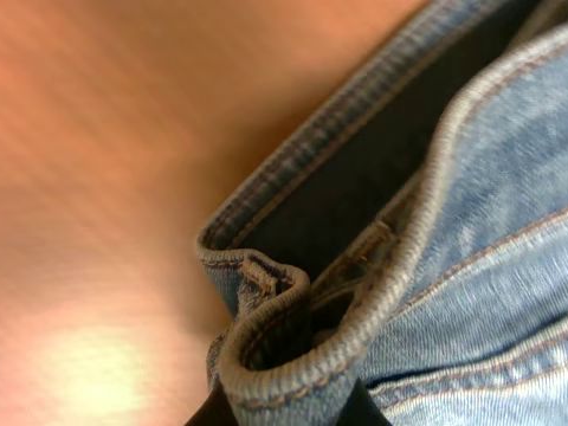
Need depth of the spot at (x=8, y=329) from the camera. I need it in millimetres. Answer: That's 109 millimetres.
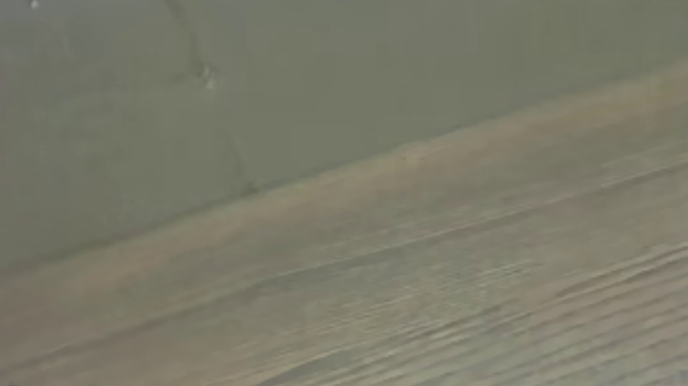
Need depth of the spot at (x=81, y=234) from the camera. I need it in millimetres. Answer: That's 667 millimetres.
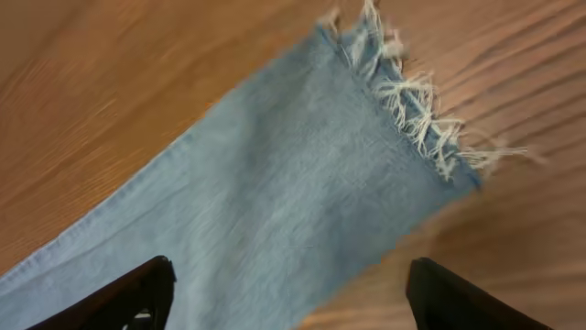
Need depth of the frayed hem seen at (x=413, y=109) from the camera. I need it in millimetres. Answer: That's 180 millimetres.
